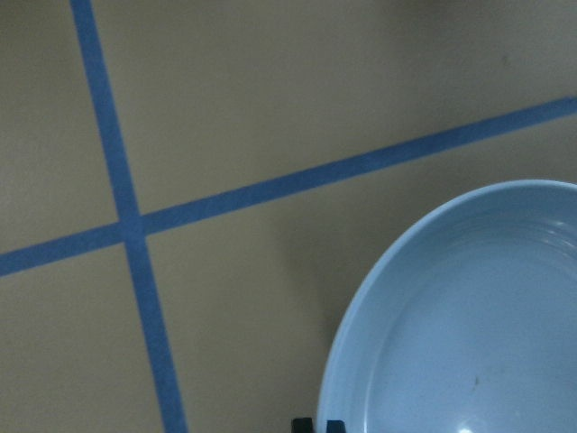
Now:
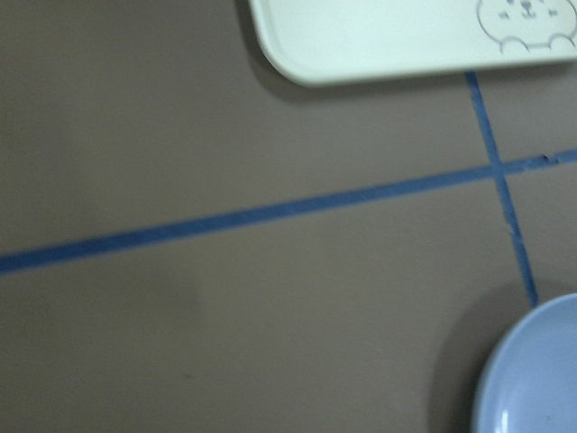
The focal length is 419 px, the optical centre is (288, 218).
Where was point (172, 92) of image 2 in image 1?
out of view
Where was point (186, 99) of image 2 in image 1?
out of view
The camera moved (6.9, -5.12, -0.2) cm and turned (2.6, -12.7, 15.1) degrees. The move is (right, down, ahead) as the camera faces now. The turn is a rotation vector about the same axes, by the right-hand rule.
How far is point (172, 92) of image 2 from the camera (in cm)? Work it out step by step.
Same point in image 1: out of view, so can't triangulate
Estimated depth ≈ 28.4 cm
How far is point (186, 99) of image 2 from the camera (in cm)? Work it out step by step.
Same point in image 1: out of view, so can't triangulate
Estimated depth ≈ 28.5 cm
